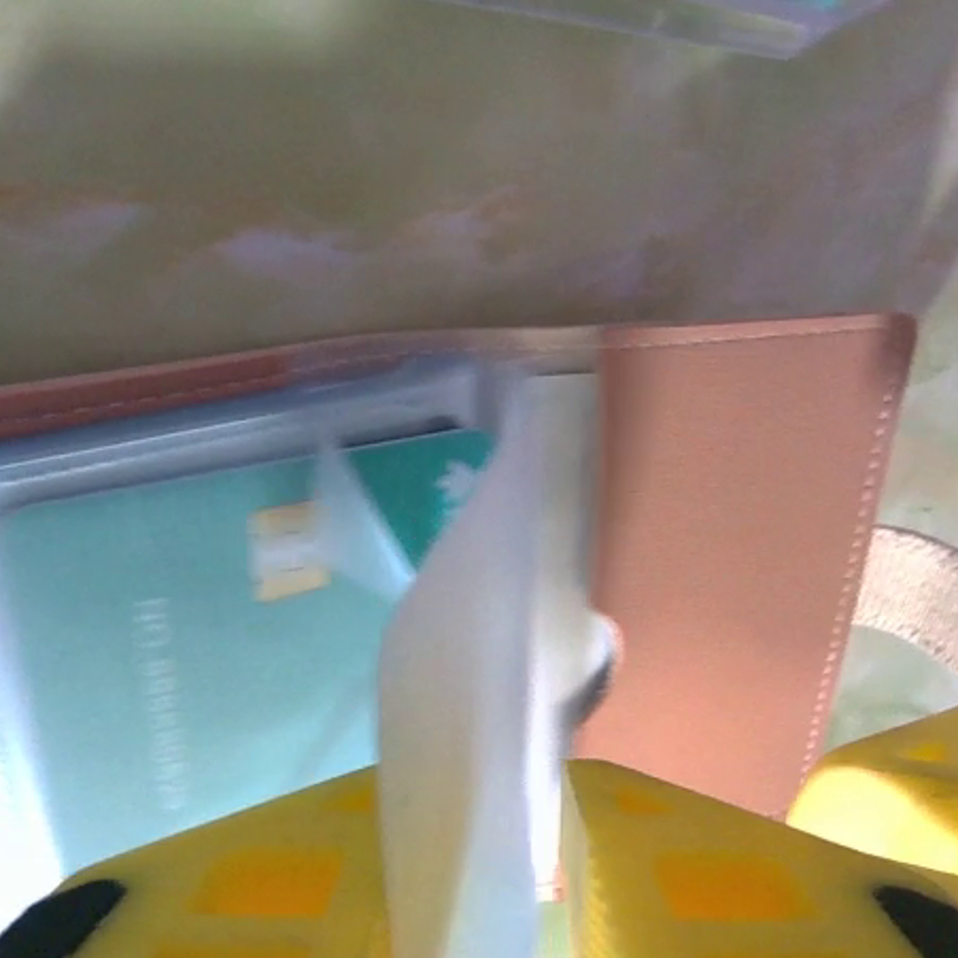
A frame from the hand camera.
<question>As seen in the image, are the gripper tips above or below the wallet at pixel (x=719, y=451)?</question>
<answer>Below</answer>
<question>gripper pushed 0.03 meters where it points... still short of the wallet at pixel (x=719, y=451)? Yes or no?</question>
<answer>Yes</answer>
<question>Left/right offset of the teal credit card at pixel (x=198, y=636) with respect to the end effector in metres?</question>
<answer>left: 0.032</answer>
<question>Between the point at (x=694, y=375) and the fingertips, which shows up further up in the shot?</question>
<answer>The point at (x=694, y=375)</answer>
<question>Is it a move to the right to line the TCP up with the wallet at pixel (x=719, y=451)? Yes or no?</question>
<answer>Yes</answer>
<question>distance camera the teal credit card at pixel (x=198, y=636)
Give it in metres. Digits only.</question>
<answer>0.089</answer>
